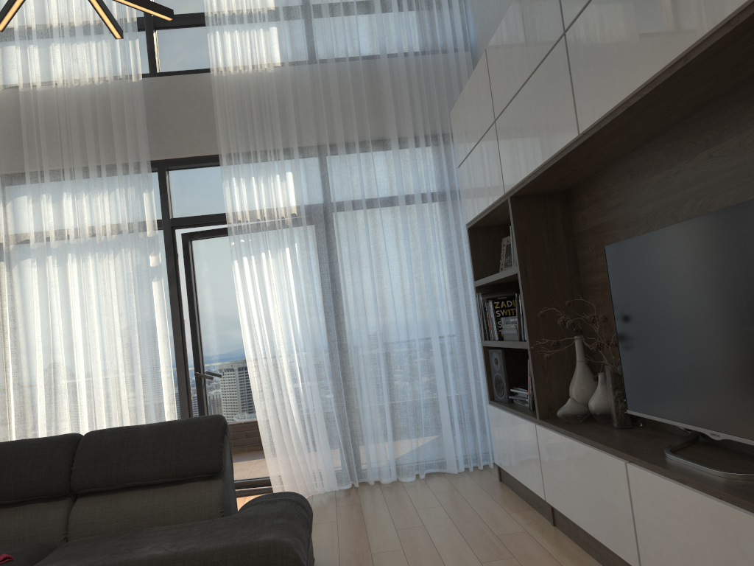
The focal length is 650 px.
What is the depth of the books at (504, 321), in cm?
405.8
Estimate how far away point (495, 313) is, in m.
4.193
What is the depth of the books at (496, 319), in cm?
416.5
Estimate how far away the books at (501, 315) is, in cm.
399.3
